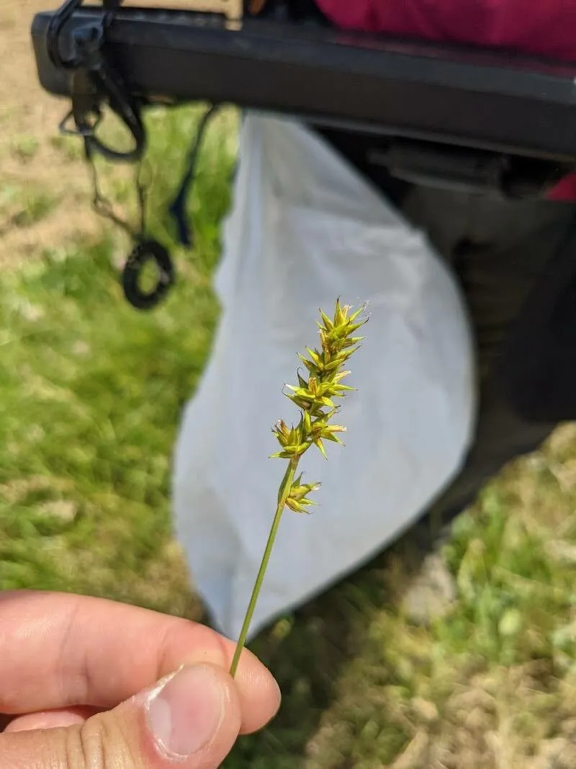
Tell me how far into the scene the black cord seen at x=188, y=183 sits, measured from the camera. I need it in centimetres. 61.5
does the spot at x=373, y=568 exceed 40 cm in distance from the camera yes
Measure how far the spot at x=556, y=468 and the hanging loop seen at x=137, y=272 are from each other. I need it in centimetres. 40.6
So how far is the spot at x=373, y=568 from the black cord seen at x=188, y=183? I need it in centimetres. 31.2
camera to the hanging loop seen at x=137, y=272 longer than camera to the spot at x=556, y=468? no
